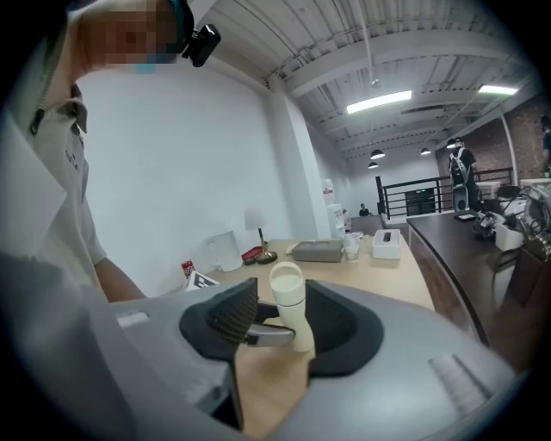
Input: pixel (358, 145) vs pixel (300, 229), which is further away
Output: pixel (358, 145)
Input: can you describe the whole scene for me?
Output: it's a wide fisheye view of an indoor workspace with white walls, an exposed white ceiling and bright lights. a person in a light shirt wearing something strapped to their head stands on the left by a light wooden table with a small lamp and some boxes on it. on the right there's a dark counter with clutter, and a railing and another person further back.
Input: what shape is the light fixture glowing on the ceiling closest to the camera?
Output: a long rectangle
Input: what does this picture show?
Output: a robot or hand-held gripper with dark pads is reaching toward a pale bottle-like object on a wooden table in an office-like room.
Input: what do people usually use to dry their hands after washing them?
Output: a towel
